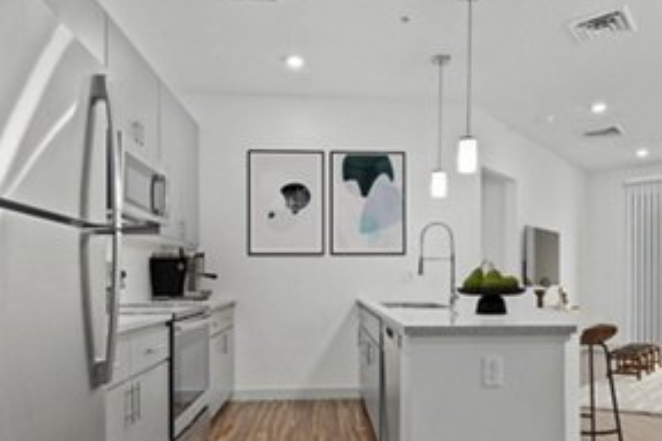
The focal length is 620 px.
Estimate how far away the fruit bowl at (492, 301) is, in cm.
302.9
